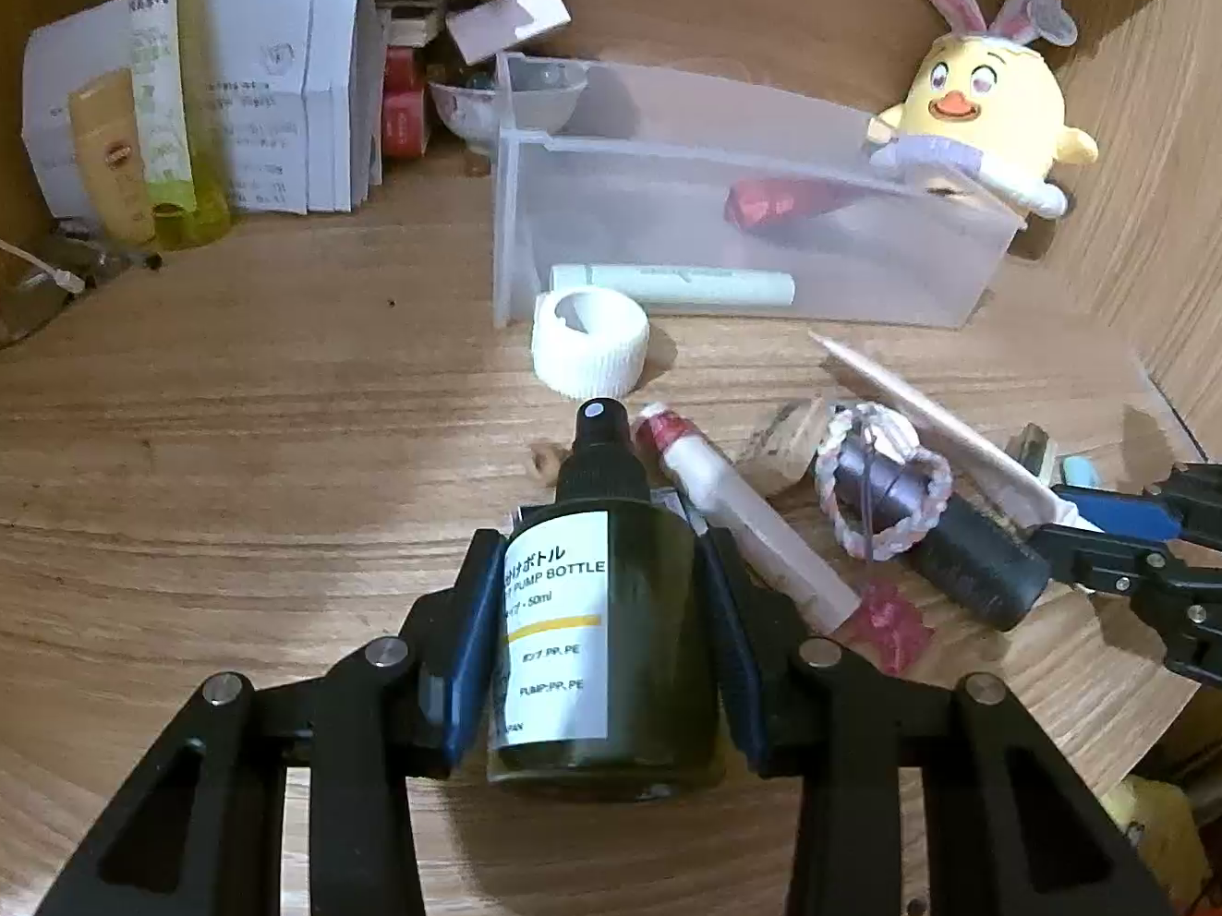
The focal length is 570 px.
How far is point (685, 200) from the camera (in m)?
0.194
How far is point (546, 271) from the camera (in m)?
0.207
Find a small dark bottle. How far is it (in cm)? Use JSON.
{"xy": [602, 686], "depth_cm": 7.8}
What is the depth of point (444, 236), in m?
0.265
